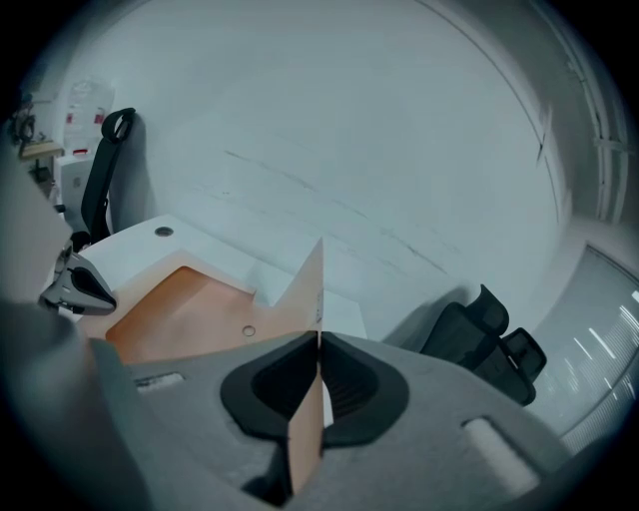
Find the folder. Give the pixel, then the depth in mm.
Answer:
[190, 299], 280 mm

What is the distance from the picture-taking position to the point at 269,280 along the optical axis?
19.25 inches

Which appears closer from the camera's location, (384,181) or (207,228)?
(384,181)

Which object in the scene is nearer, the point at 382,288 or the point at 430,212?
the point at 430,212

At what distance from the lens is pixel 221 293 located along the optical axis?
33.8 centimetres

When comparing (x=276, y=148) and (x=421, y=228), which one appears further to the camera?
(x=421, y=228)

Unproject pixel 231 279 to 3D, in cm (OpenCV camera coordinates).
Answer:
(-21.7, 6.2, 32.9)

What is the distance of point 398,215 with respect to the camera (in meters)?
0.472

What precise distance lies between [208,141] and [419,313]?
1178mm

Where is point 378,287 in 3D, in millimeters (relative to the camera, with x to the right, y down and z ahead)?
(243, 142, 602)

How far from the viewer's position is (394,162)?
39.9 cm

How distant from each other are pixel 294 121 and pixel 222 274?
0.471 m

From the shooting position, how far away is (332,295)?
0.583 m

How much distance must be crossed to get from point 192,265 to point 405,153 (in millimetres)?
673

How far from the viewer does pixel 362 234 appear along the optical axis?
1.652ft

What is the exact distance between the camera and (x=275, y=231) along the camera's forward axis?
0.502 metres

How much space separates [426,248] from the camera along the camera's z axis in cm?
52.2

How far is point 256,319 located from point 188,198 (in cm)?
51.9
